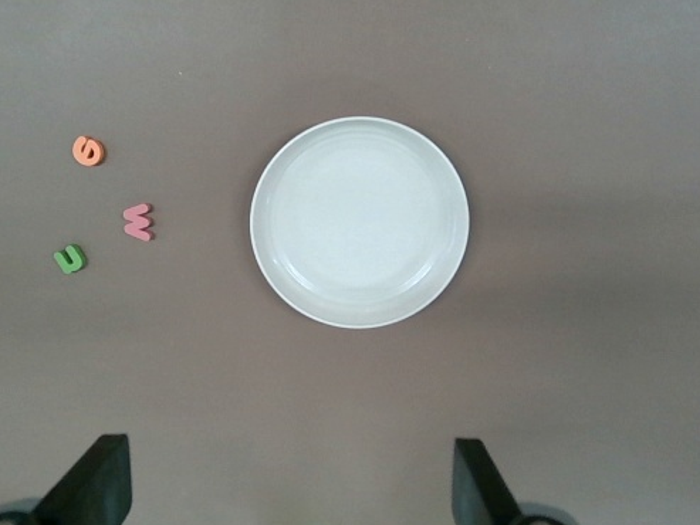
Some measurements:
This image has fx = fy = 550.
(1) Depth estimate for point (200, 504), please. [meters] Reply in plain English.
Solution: The camera depth at point (200, 504) is 0.623 metres.
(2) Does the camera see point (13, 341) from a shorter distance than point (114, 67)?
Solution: Nope
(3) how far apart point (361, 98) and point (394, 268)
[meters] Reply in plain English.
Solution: Taking depth into account, point (361, 98) and point (394, 268) are 0.162 metres apart.
